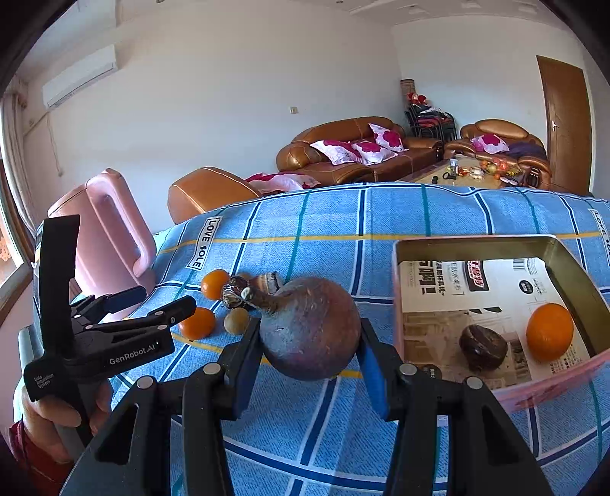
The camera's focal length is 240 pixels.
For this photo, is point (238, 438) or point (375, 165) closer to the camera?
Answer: Point (238, 438)
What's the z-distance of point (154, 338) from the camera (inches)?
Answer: About 5.1 in
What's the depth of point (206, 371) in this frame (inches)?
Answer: About 2.8 in
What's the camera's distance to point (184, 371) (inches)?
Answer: About 7.4 in
